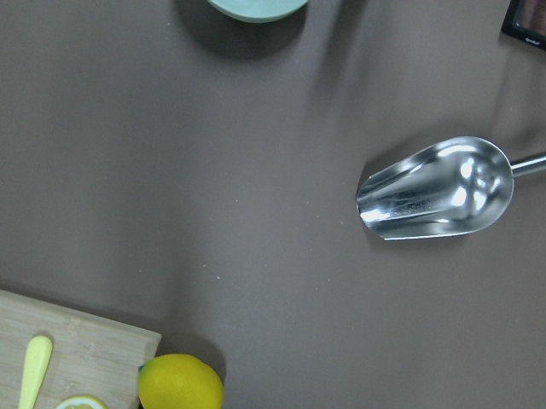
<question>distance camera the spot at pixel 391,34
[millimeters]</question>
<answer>414 mm.</answer>
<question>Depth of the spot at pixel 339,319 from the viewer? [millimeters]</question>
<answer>430 mm.</answer>
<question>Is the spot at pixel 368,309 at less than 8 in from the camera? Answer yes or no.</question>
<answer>No.</answer>
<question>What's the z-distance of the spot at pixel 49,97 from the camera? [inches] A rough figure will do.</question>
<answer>15 in.</answer>
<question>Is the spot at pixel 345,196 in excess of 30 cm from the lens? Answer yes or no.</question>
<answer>Yes.</answer>
